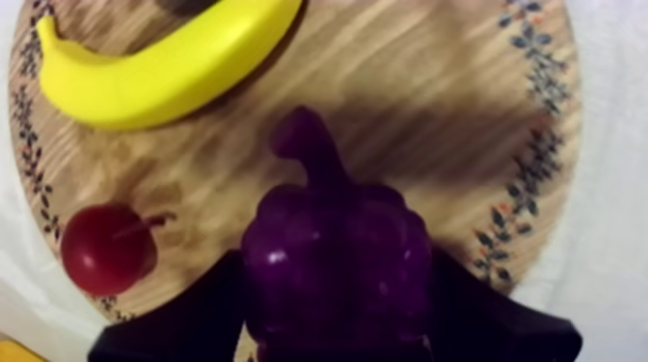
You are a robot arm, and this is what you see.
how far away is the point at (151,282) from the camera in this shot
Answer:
20.4 centimetres
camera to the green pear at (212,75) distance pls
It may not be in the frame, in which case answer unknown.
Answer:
unknown
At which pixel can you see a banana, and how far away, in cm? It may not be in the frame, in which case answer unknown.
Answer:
(163,68), 13.1 centimetres
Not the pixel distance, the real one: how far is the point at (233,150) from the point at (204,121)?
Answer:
2.1 centimetres
